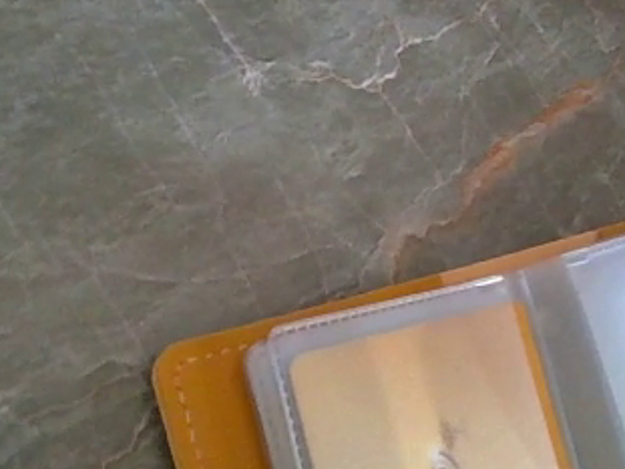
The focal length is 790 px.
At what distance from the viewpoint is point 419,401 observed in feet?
0.461

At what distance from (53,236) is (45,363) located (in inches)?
0.78

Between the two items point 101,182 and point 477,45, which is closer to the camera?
point 101,182

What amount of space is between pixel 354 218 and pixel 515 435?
5.2 cm

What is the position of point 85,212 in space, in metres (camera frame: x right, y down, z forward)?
(-0.036, -0.003, 0.133)

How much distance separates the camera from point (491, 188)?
0.554 ft

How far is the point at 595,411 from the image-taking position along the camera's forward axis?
0.157 meters

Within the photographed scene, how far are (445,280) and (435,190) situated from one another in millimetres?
20

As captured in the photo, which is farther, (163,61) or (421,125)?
(421,125)

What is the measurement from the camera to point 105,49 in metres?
0.141

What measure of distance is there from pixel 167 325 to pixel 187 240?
0.015 metres

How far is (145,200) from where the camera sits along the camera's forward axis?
13.7 cm

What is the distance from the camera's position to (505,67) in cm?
17.9

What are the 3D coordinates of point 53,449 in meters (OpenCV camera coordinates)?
(-0.038, 0.032, 0.122)

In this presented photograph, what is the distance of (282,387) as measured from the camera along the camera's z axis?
0.434 feet

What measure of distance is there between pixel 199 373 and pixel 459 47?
9.2 centimetres

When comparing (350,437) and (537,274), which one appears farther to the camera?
(537,274)

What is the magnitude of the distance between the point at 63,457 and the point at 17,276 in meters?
0.028

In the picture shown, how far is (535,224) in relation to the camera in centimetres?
17.1

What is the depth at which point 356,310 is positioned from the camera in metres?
0.142

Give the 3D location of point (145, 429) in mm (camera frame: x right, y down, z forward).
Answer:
(-26, 31, 128)
